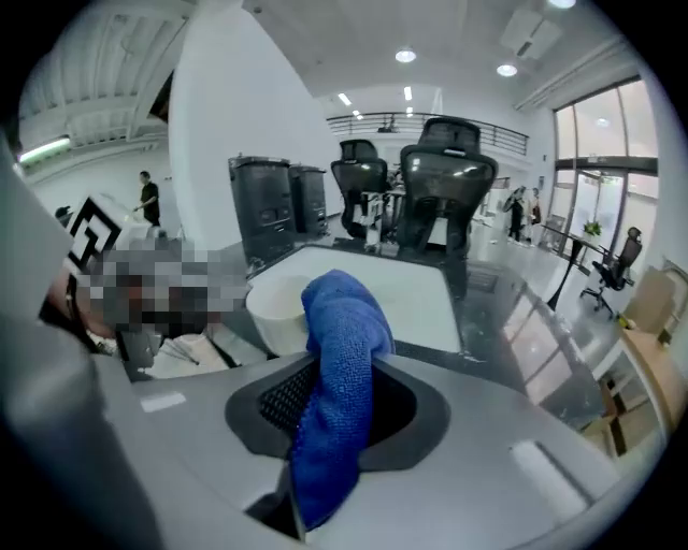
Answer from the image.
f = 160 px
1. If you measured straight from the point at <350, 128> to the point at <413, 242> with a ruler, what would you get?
It's about 5.433 meters.
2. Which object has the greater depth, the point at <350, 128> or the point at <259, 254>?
I'd go with the point at <350, 128>.
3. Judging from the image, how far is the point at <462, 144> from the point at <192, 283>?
My estimate is 1.017 meters.
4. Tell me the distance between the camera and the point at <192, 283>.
I'd say 0.115 meters.
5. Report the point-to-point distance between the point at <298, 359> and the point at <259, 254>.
Roughly 0.482 meters.
